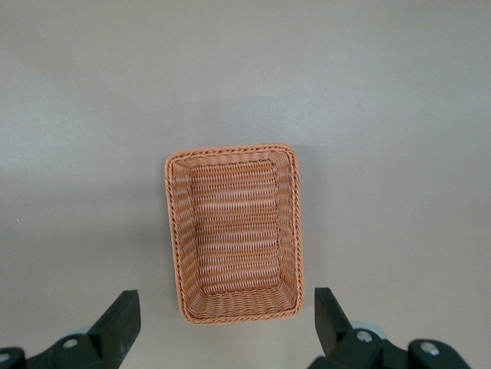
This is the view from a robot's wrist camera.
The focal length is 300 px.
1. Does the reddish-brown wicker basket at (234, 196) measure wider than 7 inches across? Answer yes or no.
yes
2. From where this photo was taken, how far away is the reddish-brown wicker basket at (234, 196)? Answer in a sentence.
The reddish-brown wicker basket at (234, 196) lies at roughly 0.605 meters from the camera.
